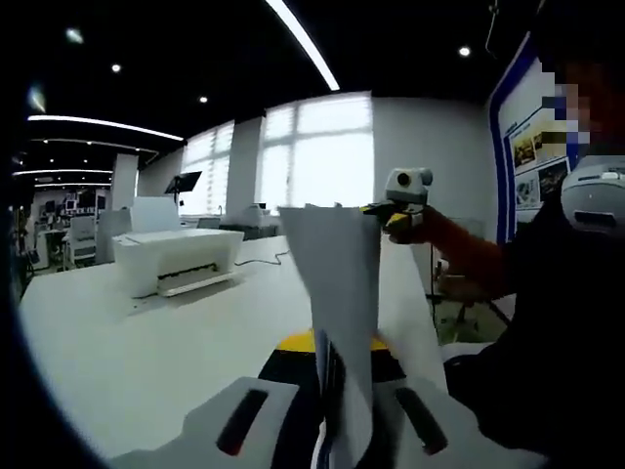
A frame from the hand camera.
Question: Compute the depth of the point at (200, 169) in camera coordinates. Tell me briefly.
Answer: Seen from the camera, the point at (200, 169) lies at a depth of 340.5 centimetres.

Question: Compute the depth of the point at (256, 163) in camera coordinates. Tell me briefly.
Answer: Seen from the camera, the point at (256, 163) lies at a depth of 289.6 centimetres.

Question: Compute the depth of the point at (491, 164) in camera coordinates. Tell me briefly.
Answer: Seen from the camera, the point at (491, 164) lies at a depth of 187.4 centimetres.

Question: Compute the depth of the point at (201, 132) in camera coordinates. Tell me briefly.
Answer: Seen from the camera, the point at (201, 132) lies at a depth of 332.9 centimetres.

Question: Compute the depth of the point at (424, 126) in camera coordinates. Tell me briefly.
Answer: Seen from the camera, the point at (424, 126) lies at a depth of 215.5 centimetres.

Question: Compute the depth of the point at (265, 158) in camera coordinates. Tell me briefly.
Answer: Seen from the camera, the point at (265, 158) lies at a depth of 291.0 centimetres.

